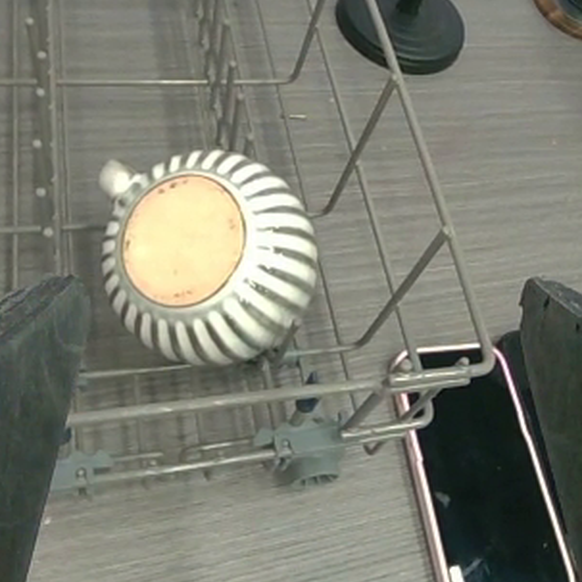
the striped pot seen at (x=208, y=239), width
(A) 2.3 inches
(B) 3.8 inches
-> (B) 3.8 inches
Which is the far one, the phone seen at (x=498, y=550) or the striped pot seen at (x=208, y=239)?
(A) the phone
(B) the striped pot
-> (A) the phone
